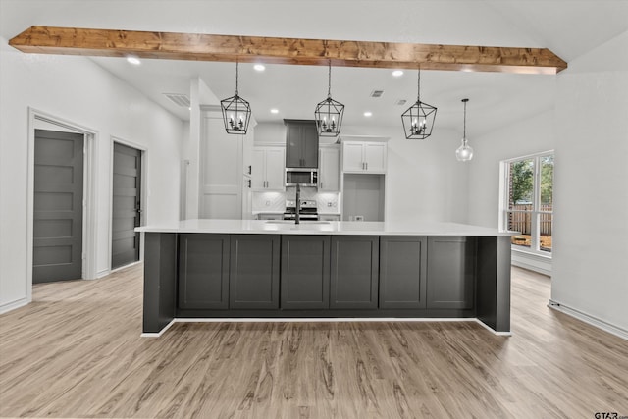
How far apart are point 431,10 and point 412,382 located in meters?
3.56

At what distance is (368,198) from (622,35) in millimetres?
4710

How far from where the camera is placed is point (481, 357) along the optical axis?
245cm

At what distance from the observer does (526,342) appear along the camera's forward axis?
2738 millimetres

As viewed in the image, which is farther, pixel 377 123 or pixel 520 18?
pixel 377 123

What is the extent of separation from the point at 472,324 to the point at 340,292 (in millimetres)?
1332

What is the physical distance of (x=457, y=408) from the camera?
1826mm

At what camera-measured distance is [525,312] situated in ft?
11.6

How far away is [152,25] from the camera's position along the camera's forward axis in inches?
129

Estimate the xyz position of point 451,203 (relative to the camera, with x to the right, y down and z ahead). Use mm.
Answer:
(3171, -135, 7387)

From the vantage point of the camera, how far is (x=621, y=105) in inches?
119

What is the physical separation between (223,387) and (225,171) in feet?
11.3

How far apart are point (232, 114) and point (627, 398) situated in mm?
3648

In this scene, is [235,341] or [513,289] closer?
[235,341]

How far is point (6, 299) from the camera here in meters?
3.24

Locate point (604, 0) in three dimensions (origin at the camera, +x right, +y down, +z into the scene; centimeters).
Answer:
(251, -180, 277)

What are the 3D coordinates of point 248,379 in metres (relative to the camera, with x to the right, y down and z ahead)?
(-0.43, 1.11, 2.10)

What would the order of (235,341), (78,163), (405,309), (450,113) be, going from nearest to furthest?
(235,341), (405,309), (78,163), (450,113)

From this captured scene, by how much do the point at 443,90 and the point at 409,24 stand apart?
181 centimetres

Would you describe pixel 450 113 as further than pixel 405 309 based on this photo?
Yes

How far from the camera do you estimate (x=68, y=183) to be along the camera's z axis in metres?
4.41

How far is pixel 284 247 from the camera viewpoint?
3096mm

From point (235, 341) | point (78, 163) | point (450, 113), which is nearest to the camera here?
point (235, 341)
